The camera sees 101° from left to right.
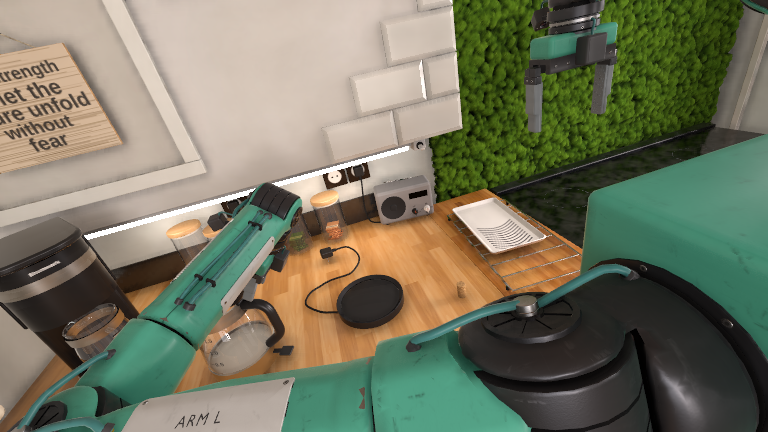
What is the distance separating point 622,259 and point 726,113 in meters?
2.017

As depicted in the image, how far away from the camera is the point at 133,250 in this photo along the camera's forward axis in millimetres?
1118

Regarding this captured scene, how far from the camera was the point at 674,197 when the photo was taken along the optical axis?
0.717 ft

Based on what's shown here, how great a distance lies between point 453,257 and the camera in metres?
0.977

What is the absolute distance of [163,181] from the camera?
2.747 feet

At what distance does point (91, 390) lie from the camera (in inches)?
11.19

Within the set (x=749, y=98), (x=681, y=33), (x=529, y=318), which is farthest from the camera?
(x=749, y=98)

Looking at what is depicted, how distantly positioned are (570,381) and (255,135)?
88.4cm

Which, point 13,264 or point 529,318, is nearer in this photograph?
point 529,318

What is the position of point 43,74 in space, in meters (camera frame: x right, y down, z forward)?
(-0.728, -0.303, 0.680)

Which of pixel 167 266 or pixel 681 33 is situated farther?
pixel 681 33

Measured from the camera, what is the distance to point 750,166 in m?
0.233

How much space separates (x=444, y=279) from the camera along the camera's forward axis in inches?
35.39

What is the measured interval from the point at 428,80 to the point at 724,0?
1.387 metres

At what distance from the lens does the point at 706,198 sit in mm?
211

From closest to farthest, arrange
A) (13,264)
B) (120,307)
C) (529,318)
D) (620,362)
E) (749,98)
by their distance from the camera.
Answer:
(620,362)
(529,318)
(13,264)
(120,307)
(749,98)

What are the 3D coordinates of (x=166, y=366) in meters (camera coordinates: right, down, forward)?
(-0.228, 0.158, 0.333)

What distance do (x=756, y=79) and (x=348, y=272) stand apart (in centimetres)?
194.1

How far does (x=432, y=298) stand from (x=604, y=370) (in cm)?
69.2

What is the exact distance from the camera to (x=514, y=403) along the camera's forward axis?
0.172 m

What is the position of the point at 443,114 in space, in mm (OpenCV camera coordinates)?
(181, -309, 968)

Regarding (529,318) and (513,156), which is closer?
(529,318)

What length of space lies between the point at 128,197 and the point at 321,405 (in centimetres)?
91.7
